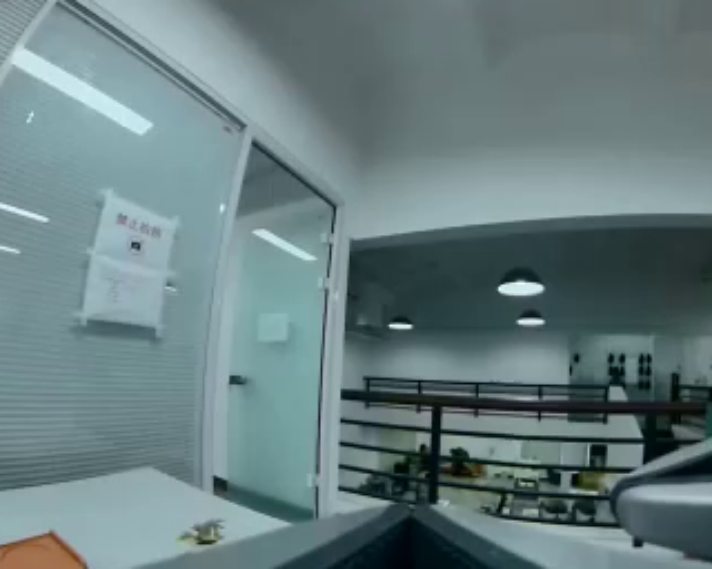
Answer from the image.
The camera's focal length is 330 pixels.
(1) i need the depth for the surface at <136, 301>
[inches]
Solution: The surface at <136, 301> sits about 48.3 in away.
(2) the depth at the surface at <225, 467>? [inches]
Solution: Its depth is about 97.3 in.
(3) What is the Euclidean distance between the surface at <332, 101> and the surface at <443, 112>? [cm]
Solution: They're about 86.9 cm apart.
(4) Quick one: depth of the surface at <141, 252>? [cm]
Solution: The camera is 126.2 cm from the surface at <141, 252>.
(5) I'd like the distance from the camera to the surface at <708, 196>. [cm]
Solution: 144.9 cm or so.
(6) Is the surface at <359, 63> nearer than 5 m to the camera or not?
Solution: Yes.
